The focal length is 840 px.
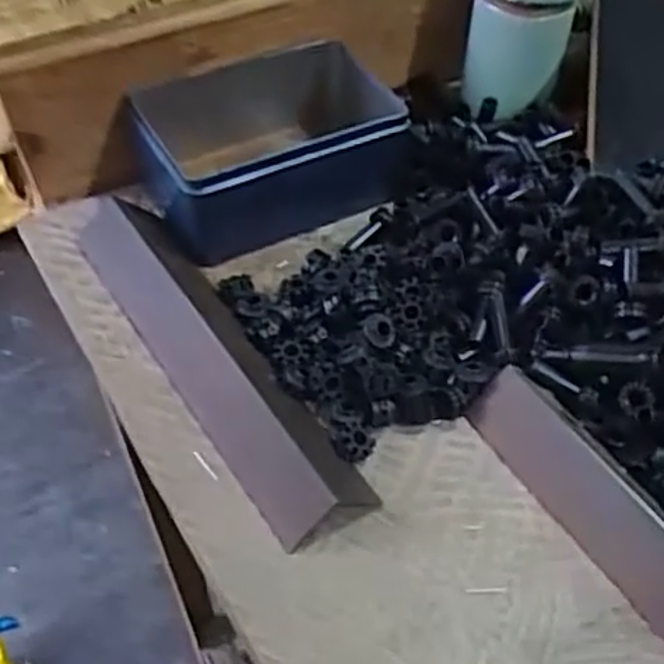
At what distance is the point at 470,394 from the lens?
0.43m

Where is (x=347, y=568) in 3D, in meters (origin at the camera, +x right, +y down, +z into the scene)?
(0.007, 0.108, 0.380)

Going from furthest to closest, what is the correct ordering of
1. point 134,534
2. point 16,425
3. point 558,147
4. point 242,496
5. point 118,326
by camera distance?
point 16,425 → point 134,534 → point 558,147 → point 118,326 → point 242,496

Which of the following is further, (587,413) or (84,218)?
(84,218)

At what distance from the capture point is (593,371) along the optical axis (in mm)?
424

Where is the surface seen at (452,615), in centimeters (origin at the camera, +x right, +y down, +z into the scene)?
(5.3, 12.5, 36.3)

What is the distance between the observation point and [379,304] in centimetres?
44.5

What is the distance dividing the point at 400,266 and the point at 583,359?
124mm

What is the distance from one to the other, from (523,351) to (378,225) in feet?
0.44

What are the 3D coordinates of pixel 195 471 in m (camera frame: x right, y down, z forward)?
(-0.067, 0.069, 0.415)

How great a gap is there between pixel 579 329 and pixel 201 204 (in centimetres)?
24.8

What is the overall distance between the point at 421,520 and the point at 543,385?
9.7 cm

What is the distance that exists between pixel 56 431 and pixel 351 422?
1165 millimetres

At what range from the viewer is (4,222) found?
1.79 metres

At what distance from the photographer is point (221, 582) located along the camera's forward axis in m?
0.37

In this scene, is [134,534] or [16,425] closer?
[134,534]

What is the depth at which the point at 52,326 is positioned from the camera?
1.66 meters

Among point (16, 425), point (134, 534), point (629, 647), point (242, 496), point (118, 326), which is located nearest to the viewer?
point (629, 647)

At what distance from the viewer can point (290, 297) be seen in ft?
1.57

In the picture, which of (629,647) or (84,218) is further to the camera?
(84,218)

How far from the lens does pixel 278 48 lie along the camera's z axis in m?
0.56

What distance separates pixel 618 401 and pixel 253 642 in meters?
0.21

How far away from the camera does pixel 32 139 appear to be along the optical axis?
1.637 feet
